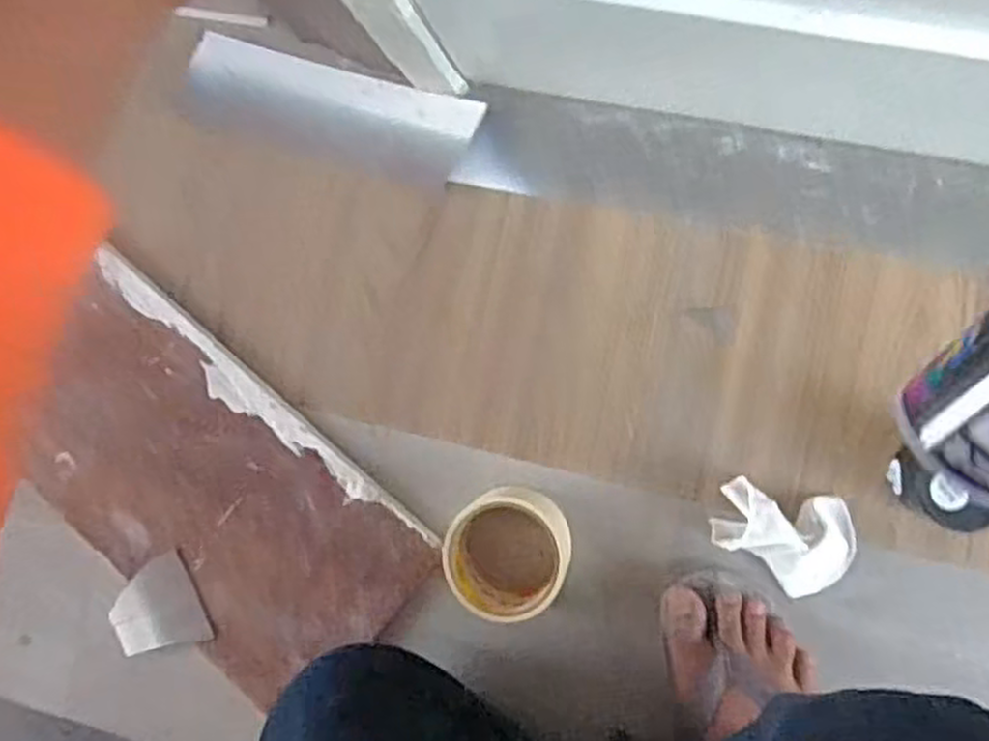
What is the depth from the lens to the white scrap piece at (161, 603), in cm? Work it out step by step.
Opposite edges: (161, 553), (198, 645)
Actual size parallel to the image plane ≈ 8.1 cm
Size in pixels = √((198 - 161)² + (645 - 553)²) = 99 px
Focal length ≈ 780 px
Depth = focal length · actual size / size in pixels = 780 · 8.1 / 99 = 63.8 cm
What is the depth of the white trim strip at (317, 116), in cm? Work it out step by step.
Opposite edges: (186, 71), (470, 146)
Actual size parallel to the image plane ≈ 24.2 cm
Size in pixels = √((470 - 186)² + (146 - 71)²) = 294 px
Depth = focal length · actual size / size in pixels = 780 · 24.2 / 294 = 64.2 cm
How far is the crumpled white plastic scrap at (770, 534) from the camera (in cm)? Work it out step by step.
Opposite edges: (709, 524), (855, 556)
Actual size parallel to the image plane ≈ 11.0 cm
Size in pixels = √((855 - 709)² + (556 - 524)²) = 149 px
Depth = focal length · actual size / size in pixels = 780 · 11.0 / 149 = 57.6 cm
